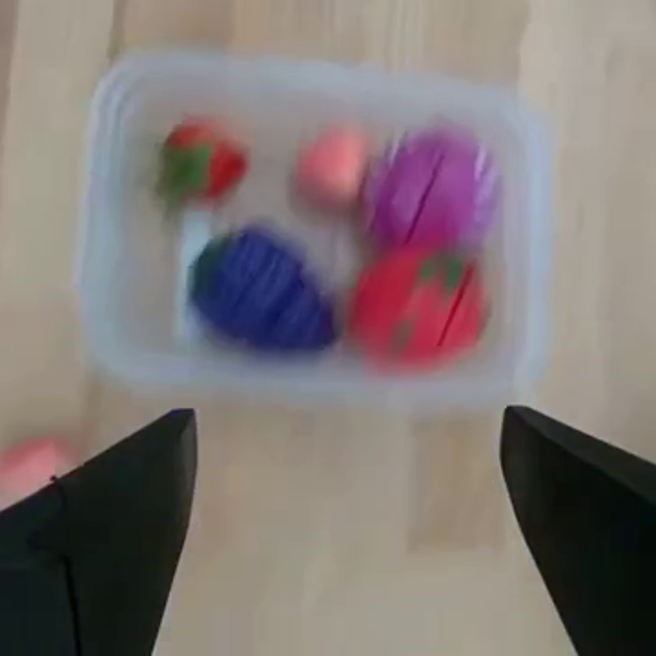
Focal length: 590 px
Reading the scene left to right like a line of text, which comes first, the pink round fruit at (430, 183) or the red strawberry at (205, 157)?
the red strawberry
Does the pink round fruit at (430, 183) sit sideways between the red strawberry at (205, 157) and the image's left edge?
no
